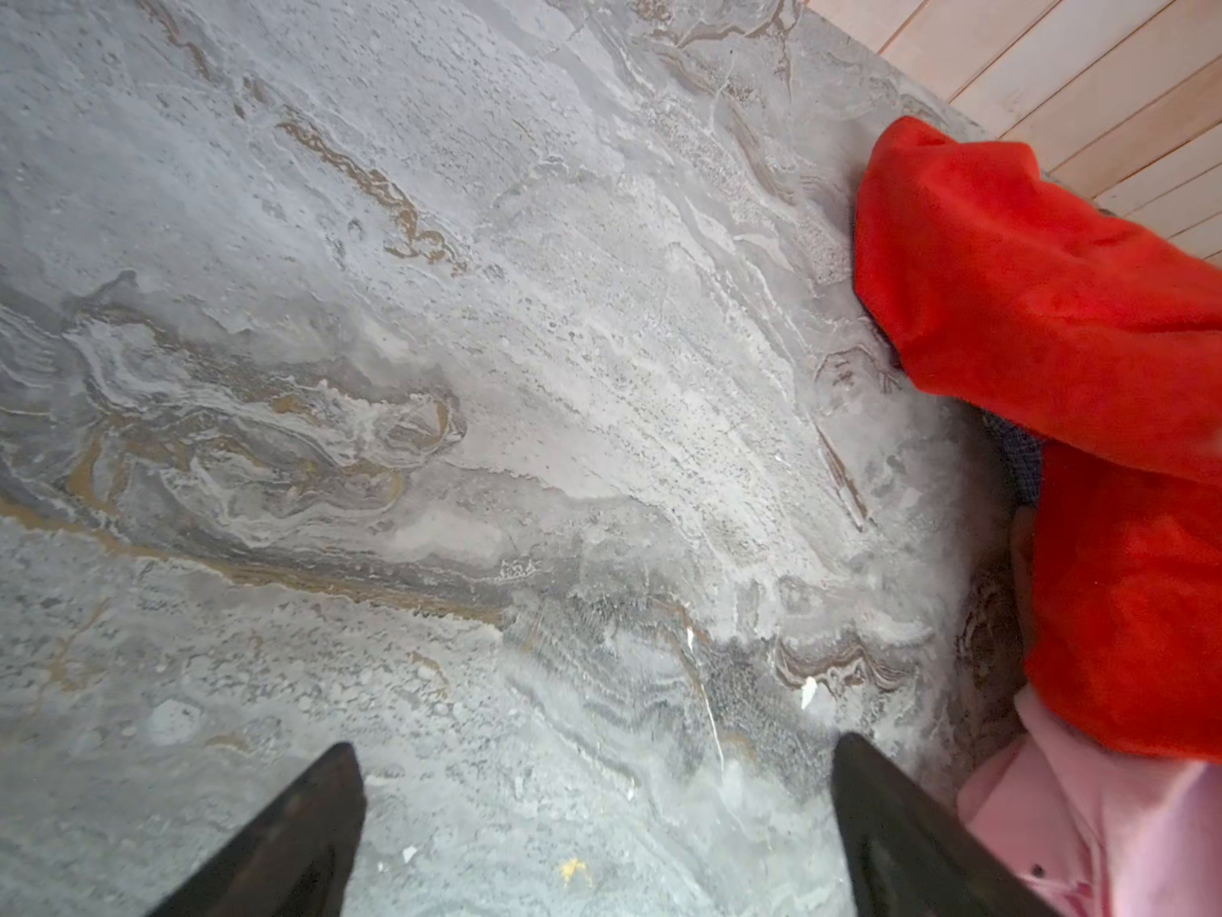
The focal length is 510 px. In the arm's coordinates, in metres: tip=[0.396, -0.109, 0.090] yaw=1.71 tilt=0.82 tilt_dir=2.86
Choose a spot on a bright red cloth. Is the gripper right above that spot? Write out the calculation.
Bright red cloth: pixel (1045, 313)
Going straight down, the gripper lands at: (492, 707)
Gap right in the picture ~ 0.217 m
Gap up in the picture ~ 0.142 m
Picture right, in the arm's axes = (cos(yaw), sin(yaw)) = (cos(1.71), sin(1.71)) = (-0.139, 0.990)
Picture up, in the arm's axes = (-sin(yaw), cos(yaw)) = (-0.990, -0.139)
Move = gap right * picture right + gap up * picture up = 0.217 * (-0.139, 0.990) + 0.142 * (-0.990, -0.139) = (-0.171, 0.195) m
Goal = tip + move = (0.396, -0.109) + (-0.171, 0.195) = (0.225, 0.086) m
Length of the move = sqrt((-0.171)**2 + 0.195**2) = 0.259 m
Lined up (within 0.02 m)? 0.259 >= 0.02, so no
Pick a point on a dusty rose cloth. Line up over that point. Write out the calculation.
Dusty rose cloth: pixel (1132, 835)
Going straight down, the gripper lands at: (492, 707)
Gap right in the picture ~ 0.229 m
Gap up in the picture ~ -0.049 m
Picture right, in the arm's axes = (cos(yaw), sin(yaw)) = (cos(1.71), sin(1.71)) = (-0.139, 0.990)
Picture up, in the arm's axes = (-sin(yaw), cos(yaw)) = (-0.990, -0.139)
Move = gap right * picture right + gap up * picture up = 0.229 * (-0.139, 0.990) + (-0.049) * (-0.990, -0.139) = (0.017, 0.234) m
Goal = tip + move = (0.396, -0.109) + (0.017, 0.234) = (0.413, 0.125) m
Length of the move = sqrt(0.017**2 + 0.234**2) = 0.235 m
Lined up already (within 0.02 m)? 0.235 >= 0.02, so no
